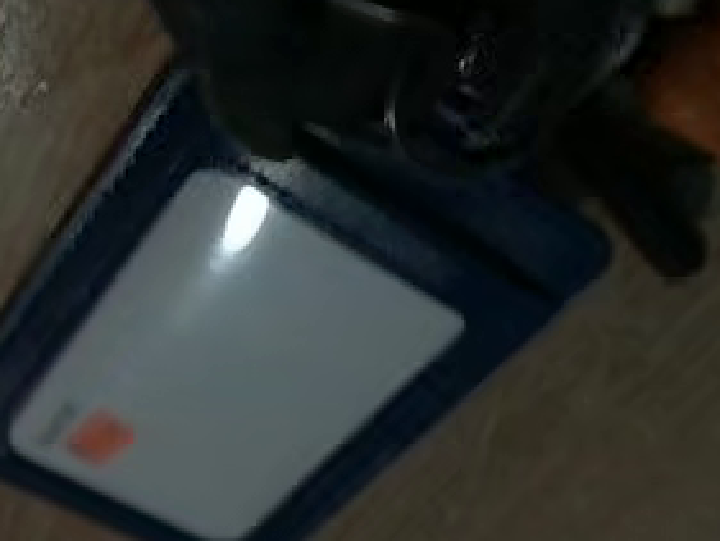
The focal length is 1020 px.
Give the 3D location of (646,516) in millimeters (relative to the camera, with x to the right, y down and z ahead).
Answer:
(62, 54, 224)

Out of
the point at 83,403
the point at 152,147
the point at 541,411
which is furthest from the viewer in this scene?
the point at 541,411

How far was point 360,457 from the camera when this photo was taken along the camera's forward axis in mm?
184

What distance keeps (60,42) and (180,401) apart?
6.4cm

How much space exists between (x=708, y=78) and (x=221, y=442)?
9.8 cm

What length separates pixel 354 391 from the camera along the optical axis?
17.1 centimetres

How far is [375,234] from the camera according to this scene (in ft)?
0.489

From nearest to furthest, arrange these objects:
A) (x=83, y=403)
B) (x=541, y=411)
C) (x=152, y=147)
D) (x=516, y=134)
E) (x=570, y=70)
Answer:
(x=570, y=70) < (x=516, y=134) < (x=152, y=147) < (x=83, y=403) < (x=541, y=411)

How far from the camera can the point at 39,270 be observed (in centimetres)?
15.1

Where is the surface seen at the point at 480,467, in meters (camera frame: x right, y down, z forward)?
(0.024, 0.040, 0.204)

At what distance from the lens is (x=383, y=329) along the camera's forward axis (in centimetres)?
16.2

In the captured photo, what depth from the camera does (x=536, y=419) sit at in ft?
0.647

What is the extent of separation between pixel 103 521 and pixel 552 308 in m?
0.092

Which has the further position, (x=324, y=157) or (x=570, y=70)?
(x=324, y=157)

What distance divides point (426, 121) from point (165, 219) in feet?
0.139

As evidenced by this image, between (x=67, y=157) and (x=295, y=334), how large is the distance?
4.5cm

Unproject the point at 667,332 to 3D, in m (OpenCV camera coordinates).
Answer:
(0.055, 0.011, 0.186)

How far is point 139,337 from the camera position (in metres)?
0.158

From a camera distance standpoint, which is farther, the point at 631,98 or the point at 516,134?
the point at 631,98

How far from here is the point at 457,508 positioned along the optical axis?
212mm

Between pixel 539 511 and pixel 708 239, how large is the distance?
74 mm

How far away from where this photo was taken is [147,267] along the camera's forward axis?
0.489 feet
